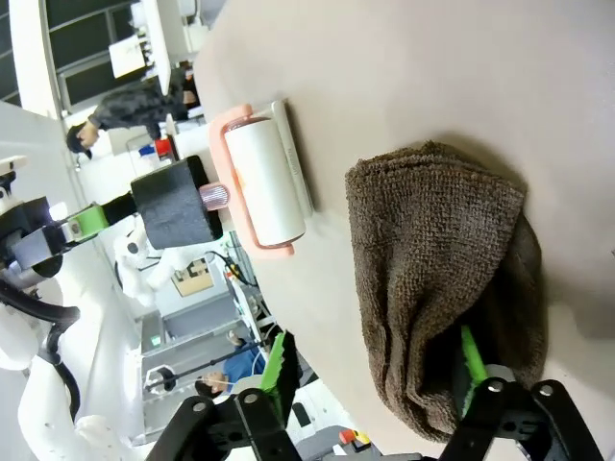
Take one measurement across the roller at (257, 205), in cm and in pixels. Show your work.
True size ≈ 13.0 cm
Edges: (231, 110), (272, 258)
Apparent size = √((272 - 231)² + (258 - 110)²) = 154 px
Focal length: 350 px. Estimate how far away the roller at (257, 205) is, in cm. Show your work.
Depth = focal length · true size / apparent size = 350 · 13.0 / 154 = 29.5 cm
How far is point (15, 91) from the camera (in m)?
3.902
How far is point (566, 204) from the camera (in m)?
0.096
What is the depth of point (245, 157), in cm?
26.7
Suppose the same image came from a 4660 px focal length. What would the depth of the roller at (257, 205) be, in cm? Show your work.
Depth = focal length · true size / apparent size = 4660 · 13.0 / 154 = 393.4 cm
